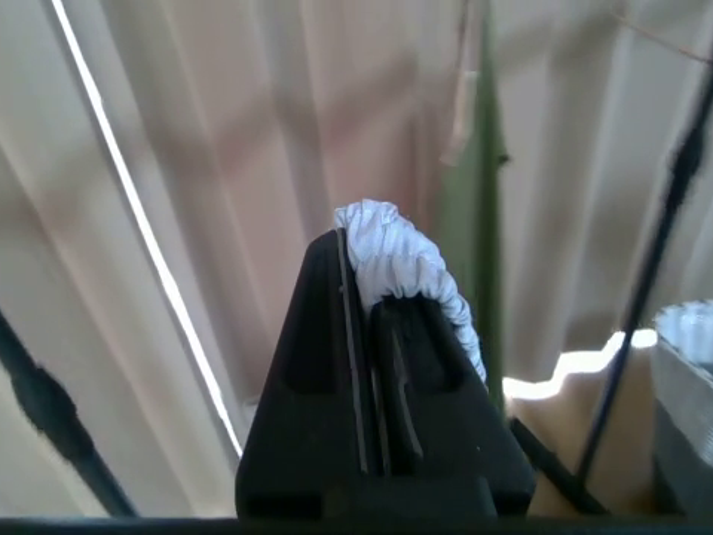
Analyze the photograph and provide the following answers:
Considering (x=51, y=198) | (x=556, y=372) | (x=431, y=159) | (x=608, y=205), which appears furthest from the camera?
(x=556, y=372)

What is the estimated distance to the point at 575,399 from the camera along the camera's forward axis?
1224 millimetres

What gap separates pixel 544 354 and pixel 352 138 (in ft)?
2.568

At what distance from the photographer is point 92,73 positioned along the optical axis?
453mm

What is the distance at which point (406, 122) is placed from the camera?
26.47 inches

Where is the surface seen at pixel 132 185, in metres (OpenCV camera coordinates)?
(-0.253, -0.094, 0.529)

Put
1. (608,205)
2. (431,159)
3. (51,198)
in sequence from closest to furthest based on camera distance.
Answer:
(51,198) < (431,159) < (608,205)

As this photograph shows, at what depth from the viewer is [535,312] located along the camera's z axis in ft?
3.500

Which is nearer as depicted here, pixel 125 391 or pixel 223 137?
pixel 223 137

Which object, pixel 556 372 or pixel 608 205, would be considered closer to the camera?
pixel 608 205

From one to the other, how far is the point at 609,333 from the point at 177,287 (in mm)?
1087

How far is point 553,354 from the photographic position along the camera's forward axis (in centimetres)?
119.8

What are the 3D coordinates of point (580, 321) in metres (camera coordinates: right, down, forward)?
(0.519, 0.126, 1.172)

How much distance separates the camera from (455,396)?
3.34 inches

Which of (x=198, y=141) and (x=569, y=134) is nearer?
(x=198, y=141)

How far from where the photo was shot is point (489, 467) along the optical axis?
73 mm

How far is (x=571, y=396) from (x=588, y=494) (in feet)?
0.865

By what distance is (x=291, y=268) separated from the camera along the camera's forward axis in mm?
720

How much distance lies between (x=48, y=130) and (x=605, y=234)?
3.238 feet

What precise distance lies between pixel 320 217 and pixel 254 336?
228mm

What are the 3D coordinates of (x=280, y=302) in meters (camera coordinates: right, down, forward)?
(-0.122, 0.054, 0.760)

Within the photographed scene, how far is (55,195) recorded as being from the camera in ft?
1.774

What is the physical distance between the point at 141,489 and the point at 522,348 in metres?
0.844
